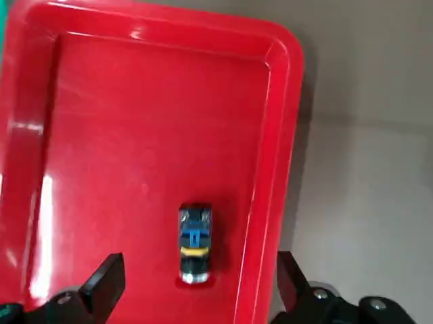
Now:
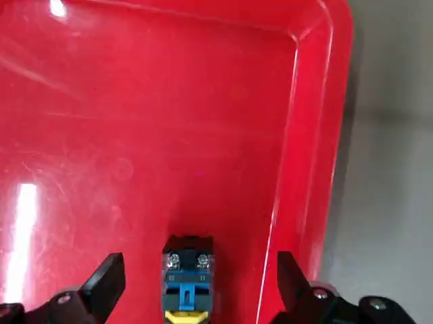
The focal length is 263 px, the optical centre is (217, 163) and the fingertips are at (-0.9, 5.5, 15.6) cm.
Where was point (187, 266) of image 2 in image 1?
[194, 219]
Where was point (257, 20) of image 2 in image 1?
[240, 53]
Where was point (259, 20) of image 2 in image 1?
[241, 53]
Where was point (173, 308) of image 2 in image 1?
[186, 246]
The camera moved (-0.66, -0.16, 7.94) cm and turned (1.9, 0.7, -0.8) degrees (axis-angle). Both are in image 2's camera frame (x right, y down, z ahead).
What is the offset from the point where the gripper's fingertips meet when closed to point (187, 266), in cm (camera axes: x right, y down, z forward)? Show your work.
Same point in image 1: (194, 219)
Lens distortion: small
Without the rotation = (194, 219) rotated by (-1.9, -0.7, 0.8) degrees = (190, 228)
Parallax in y = 228 - 266 = -38 px
Pixels from centre = 228 - 163 = 65 px
Depth = (focal length * move down - pixels from centre * move ahead) / parallax = (263 * (-0.16) - 65 * 7.94) / (-38) = (-42.08 - 516.1) / (-38) = -558.18 / (-38) = 14.7 cm
Right of the camera = (x - centre x) * depth / focal length = (187 - 217) * 14.7 / 263 = -1.7 cm
Down from the camera = (y - centre y) * depth / focal length = (266 - 163) * 14.7 / 263 = 5.8 cm
Offset = (right, down, depth) - fingertips = (-1.7, 5.8, 14.7) - (-0.9, 5.5, 15.6) = (-0.8, 0.3, -0.9) cm
Is that point where the fingertips would close? yes
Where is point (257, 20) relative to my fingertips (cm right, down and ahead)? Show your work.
Same point in image 1: (240, 53)
Lens distortion: small
Without the rotation = (240, 53) rotated by (-1.9, -0.7, 0.8) degrees = (238, 64)
Parallax in y = 64 - 20 = 44 px
Pixels from centre = 64 - 163 = -99 px
Depth = (focal length * move down - pixels from centre * move ahead) / parallax = (263 * (-0.16) - (-99) * 7.94) / 44 = (-42.08 - (-786.06)) / 44 = 743.98 / 44 = 16.9 cm
Right of the camera = (x - centre x) * depth / focal length = (257 - 217) * 16.9 / 263 = 2.6 cm
Down from the camera = (y - centre y) * depth / focal length = (20 - 163) * 16.9 / 263 = -9.2 cm
Offset = (right, down, depth) - fingertips = (2.6, -9.2, 16.9) - (-0.9, 5.5, 15.6) = (3.5, -14.7, 1.3) cm
Is that point where the fingertips would close? no
